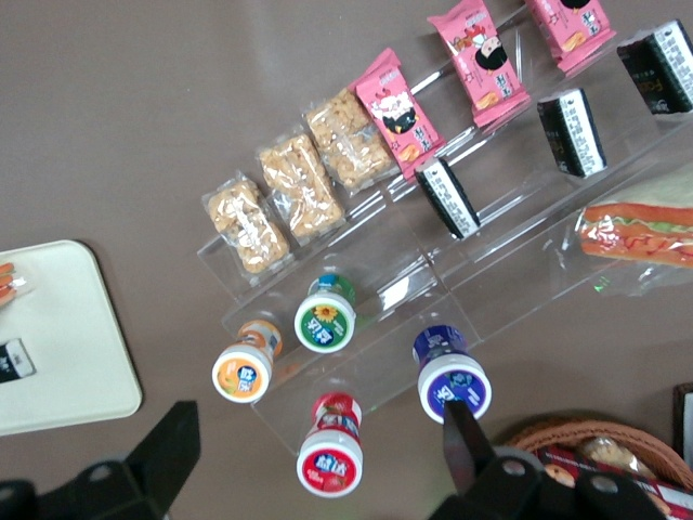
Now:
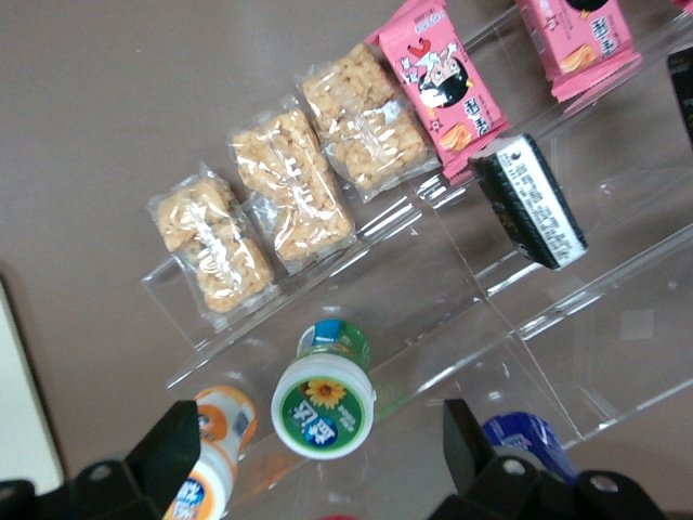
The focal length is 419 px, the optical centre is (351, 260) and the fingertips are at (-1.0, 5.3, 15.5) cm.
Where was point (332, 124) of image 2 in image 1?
[327, 143]
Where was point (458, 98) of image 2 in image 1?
[409, 127]
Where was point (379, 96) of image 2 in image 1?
[358, 124]
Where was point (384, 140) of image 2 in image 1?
[362, 155]
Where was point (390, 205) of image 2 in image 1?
[368, 197]
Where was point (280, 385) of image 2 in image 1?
[299, 309]
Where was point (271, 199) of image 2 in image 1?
[286, 195]
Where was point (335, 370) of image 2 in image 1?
[331, 300]
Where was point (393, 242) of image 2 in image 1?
[369, 223]
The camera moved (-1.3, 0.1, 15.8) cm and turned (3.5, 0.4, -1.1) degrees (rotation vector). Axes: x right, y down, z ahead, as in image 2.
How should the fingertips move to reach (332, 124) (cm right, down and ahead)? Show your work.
Match in image 1: (327, 143)
Lens distortion: small
With the camera's turn undone = (327, 143) rotated by (-3.5, -0.4, 1.1) degrees = (326, 170)
Disparity in y = 170 − 124 = 46 px
Pixels from centre = 170 − 260 = -90 px
Depth = (focal length × move down − pixels from centre × move ahead) ÷ disparity = (419 × 0.1 − (-90) × 15.8) ÷ 46 = (41.9 − (-1422)) ÷ 46 = 1463.9 ÷ 46 = 31.8 cm
Right of the camera = (x − centre x) × depth ÷ focal length = (332 − 351) × 31.8 ÷ 419 = -1.4 cm
Down from the camera = (y − centre y) × depth ÷ focal length = (124 − 260) × 31.8 ÷ 419 = -10.3 cm
Offset = (right, down, depth) − fingertips = (-1.4, -10.3, 31.8) − (-1.0, 5.3, 15.5) = (-0.4, -15.6, 16.3) cm
If I closed now, would that point be between the fingertips? no
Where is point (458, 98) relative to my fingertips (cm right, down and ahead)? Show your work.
Match in image 1: (409, 127)
Lens distortion: small
With the camera's turn undone = (409, 127) rotated by (-3.5, -0.4, 1.1) degrees = (407, 156)
Disparity in y = 156 − 98 = 58 px
Pixels from centre = 156 − 260 = -104 px
Depth = (focal length × move down − pixels from centre × move ahead) ÷ disparity = (419 × 0.1 − (-104) × 15.8) ÷ 58 = (41.9 − (-1643.2)) ÷ 58 = 1685.1 ÷ 58 = 29.1 cm
Right of the camera ≈ 7.5 cm
Down from the camera ≈ -11.4 cm
Offset = (right, down, depth) − fingertips = (7.5, -11.4, 29.1) − (-1.0, 5.3, 15.5) = (8.5, -16.7, 13.6) cm
If I closed now, would that point be between the fingertips? no
